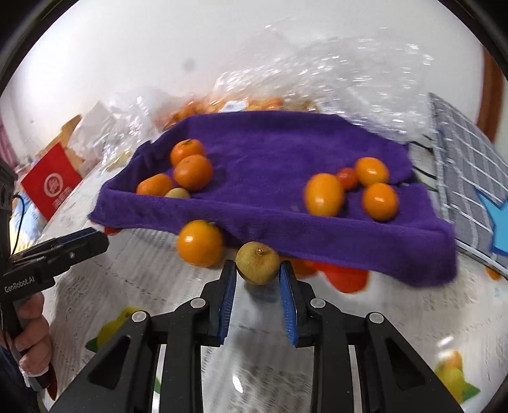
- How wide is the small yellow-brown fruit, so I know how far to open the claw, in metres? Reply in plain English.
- The real-world width of the small yellow-brown fruit is close to 0.028m.
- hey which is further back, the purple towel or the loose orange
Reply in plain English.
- Between the purple towel and the loose orange, the object deeper in the scene is the purple towel.
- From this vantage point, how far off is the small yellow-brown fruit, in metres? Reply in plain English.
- The small yellow-brown fruit sits 0.111m from the camera.
